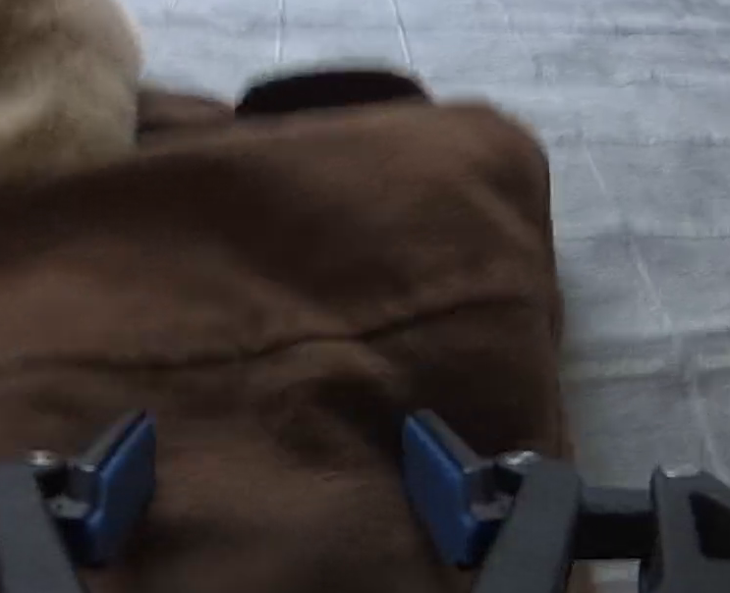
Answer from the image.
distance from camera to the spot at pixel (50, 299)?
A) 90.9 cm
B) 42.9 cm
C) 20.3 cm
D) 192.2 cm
C)
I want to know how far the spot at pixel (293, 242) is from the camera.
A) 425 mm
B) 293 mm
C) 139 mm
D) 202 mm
D)
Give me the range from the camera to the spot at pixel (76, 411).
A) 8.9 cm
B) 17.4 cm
B)
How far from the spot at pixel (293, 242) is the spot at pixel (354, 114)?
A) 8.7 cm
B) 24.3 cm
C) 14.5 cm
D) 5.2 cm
D)
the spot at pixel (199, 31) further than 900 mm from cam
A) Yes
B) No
B)
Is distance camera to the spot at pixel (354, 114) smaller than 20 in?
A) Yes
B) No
A)
